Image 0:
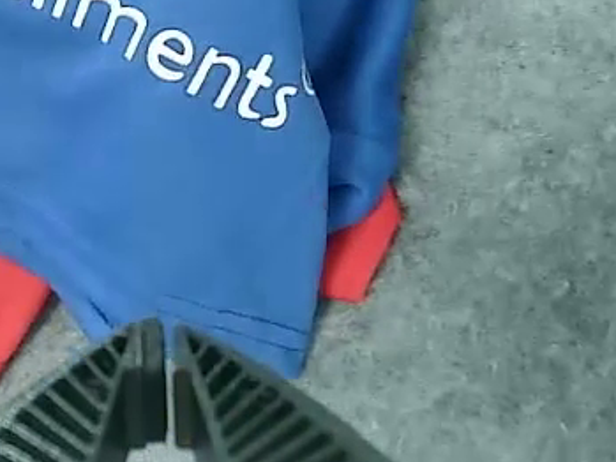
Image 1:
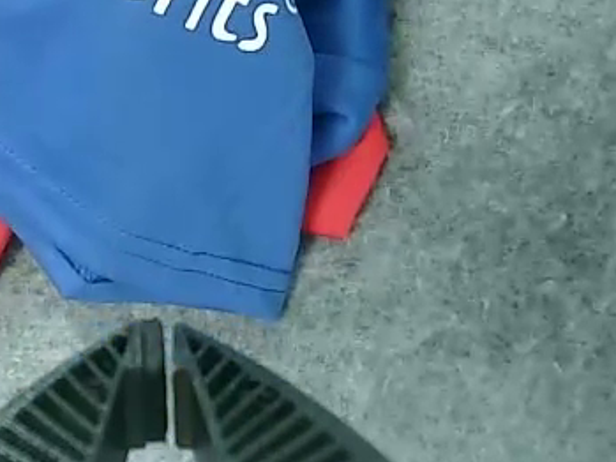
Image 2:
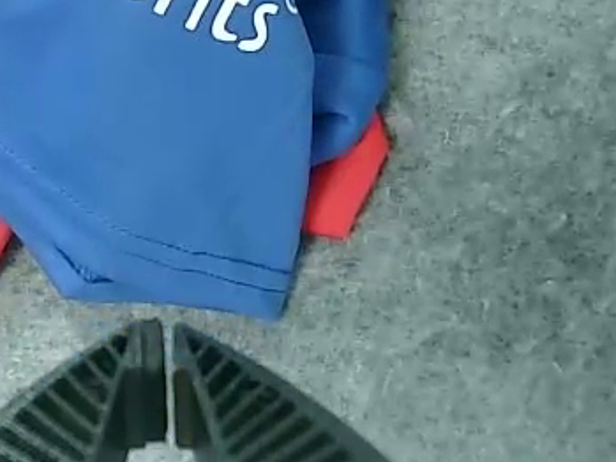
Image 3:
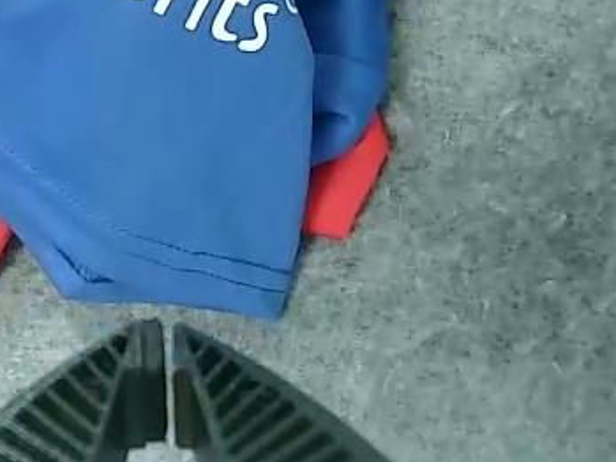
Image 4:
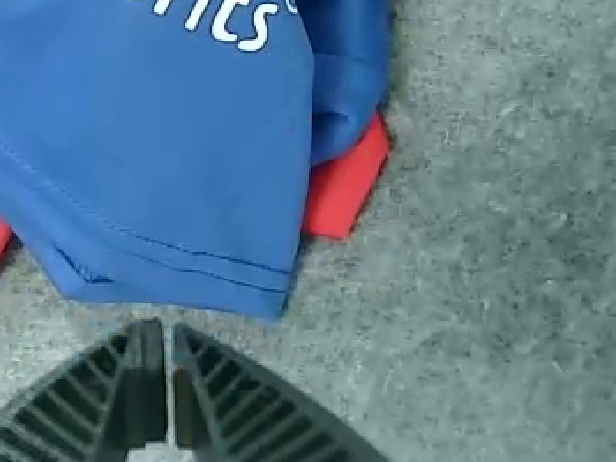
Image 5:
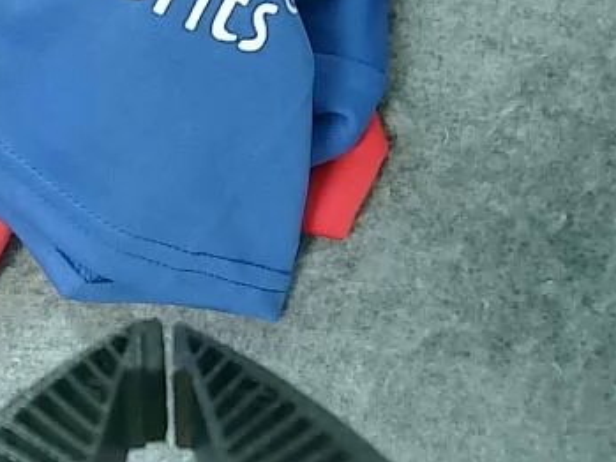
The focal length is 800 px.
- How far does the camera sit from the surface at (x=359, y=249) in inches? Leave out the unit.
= 11
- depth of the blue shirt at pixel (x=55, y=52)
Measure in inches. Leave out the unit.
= 8
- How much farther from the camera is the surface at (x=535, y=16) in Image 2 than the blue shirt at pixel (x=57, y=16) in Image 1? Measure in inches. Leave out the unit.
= 4
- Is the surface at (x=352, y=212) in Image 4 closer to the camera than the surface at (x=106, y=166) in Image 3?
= no
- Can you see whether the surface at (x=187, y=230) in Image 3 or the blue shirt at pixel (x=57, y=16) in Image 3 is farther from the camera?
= surface at (x=187, y=230) in Image 3
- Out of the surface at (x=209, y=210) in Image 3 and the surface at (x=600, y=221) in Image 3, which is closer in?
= surface at (x=209, y=210) in Image 3
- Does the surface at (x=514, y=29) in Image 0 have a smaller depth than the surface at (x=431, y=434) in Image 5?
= no
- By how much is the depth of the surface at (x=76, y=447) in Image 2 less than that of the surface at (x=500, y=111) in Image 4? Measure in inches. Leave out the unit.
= 7
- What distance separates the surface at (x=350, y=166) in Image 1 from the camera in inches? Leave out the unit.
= 10
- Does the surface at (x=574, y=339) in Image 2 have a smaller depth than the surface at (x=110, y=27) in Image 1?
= no
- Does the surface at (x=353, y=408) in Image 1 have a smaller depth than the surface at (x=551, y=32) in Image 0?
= yes
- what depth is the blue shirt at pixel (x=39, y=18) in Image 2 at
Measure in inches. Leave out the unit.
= 8
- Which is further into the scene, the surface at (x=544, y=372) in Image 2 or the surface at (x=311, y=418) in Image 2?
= surface at (x=544, y=372) in Image 2
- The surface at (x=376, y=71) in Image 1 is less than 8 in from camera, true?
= no
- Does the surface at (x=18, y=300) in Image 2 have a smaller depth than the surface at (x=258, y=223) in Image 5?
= no
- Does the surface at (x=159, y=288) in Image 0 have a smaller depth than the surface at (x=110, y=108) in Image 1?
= no
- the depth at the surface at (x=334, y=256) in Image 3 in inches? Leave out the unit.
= 11
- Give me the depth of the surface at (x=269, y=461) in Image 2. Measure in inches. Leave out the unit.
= 4
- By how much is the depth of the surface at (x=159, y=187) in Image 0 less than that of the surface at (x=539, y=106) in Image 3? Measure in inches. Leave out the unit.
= 2
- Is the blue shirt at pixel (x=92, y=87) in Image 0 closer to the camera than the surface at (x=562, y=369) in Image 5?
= yes
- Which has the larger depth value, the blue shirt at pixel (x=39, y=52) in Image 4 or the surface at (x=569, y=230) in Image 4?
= surface at (x=569, y=230) in Image 4
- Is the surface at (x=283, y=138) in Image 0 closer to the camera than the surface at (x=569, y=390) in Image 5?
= yes
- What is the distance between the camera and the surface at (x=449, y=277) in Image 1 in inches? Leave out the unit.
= 11
